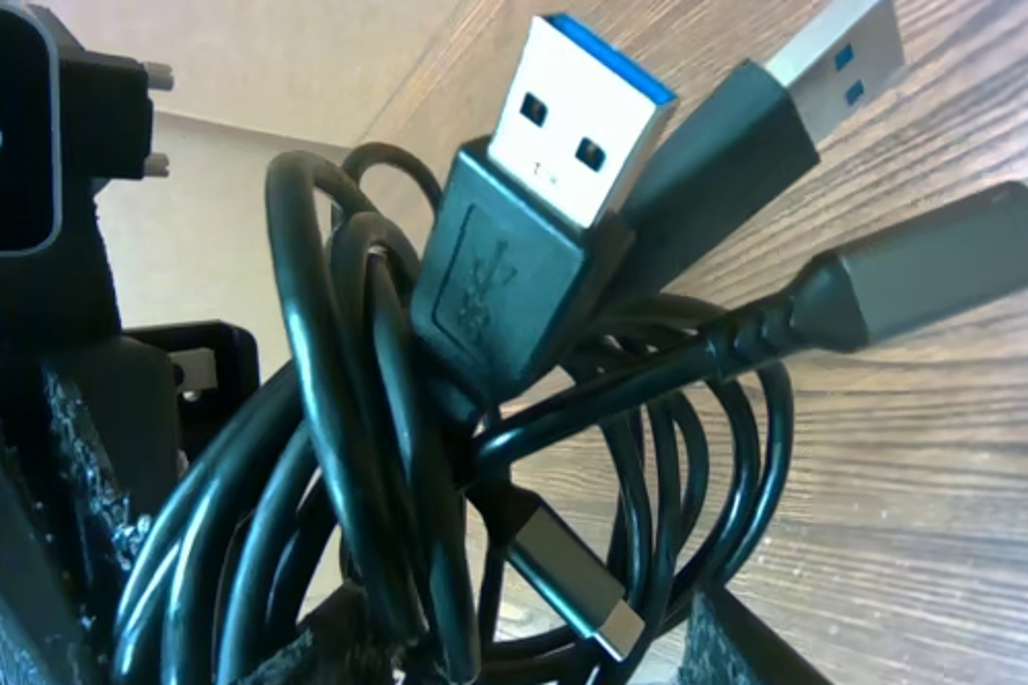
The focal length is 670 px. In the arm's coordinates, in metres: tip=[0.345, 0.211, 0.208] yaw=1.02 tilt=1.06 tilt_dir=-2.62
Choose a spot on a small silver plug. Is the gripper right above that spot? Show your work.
Small silver plug: pixel (580, 587)
Spot straight below the gripper: (541, 612)
Error right in the image: about -0.010 m (measured in the arm's xy plane; from this camera angle, the point appears right of the landing spot)
Error up in the image: about -0.001 m
Image right, in the arm's axes = (cos(yaw), sin(yaw)) = (cos(1.02), sin(1.02)) = (0.523, 0.852)
Image up, in the arm's axes = (-sin(yaw), cos(yaw)) = (-0.852, 0.523)
Move = error right * image right + error up * image up = -0.010 * (0.523, 0.852) + (-0.001) * (-0.852, 0.523) = (-0.004, -0.009) m
Goal = tip + move = (0.345, 0.211) + (-0.004, -0.009) = (0.341, 0.202) m
Length of the move = sqrt((-0.004)^2 + (-0.009)^2) = 0.010 m
Lined up (within 0.02 m)? 0.010 < 0.02, so yes
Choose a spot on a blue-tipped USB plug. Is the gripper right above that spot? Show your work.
Blue-tipped USB plug: pixel (560, 124)
Spot straight below the gripper: (541, 612)
Error right in the image: about 0.018 m
Error up in the image: about 0.062 m
Image right, in the arm's axes = (cos(yaw), sin(yaw)) = (cos(1.02), sin(1.02)) = (0.523, 0.852)
Image up, in the arm's axes = (-sin(yaw), cos(yaw)) = (-0.852, 0.523)
Move = error right * image right + error up * image up = 0.018 * (0.523, 0.852) + 0.062 * (-0.852, 0.523) = (-0.043, 0.048) m
Goal = tip + move = (0.345, 0.211) + (-0.043, 0.048) = (0.302, 0.259) m
Length of the move = sqrt((-0.043)^2 + 0.048^2) = 0.064 m
Lined up (within 0.02 m)? 0.064 >= 0.02, so no
